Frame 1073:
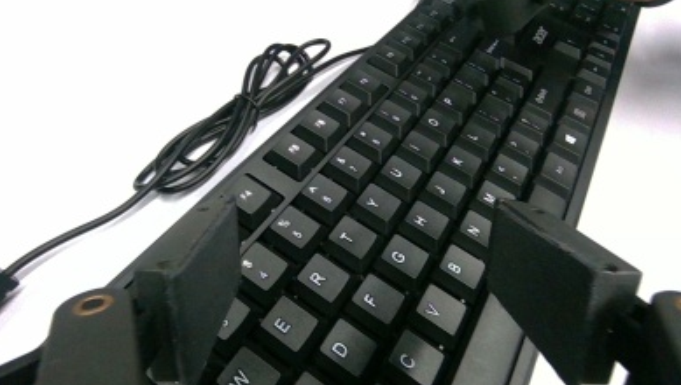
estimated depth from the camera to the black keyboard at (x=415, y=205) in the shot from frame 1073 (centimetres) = 15.0
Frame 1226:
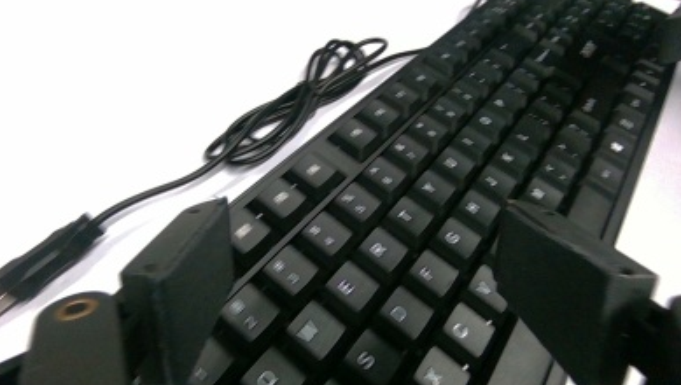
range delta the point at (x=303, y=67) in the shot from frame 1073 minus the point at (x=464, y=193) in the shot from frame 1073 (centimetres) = 4.3
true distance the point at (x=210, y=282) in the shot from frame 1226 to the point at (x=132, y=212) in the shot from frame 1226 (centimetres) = 9.4
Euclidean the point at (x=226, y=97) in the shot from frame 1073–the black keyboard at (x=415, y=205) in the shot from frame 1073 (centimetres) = 11.8
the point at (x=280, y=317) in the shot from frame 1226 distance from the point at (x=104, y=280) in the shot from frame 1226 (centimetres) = 7.0
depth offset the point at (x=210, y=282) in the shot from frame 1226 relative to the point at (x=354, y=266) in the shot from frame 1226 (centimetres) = -5.1
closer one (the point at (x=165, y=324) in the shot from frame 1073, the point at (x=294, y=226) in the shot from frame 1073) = point at (x=165, y=324) in the shot from frame 1073
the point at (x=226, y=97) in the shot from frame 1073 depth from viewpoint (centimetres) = 20.1
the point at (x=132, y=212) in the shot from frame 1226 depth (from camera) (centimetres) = 15.4
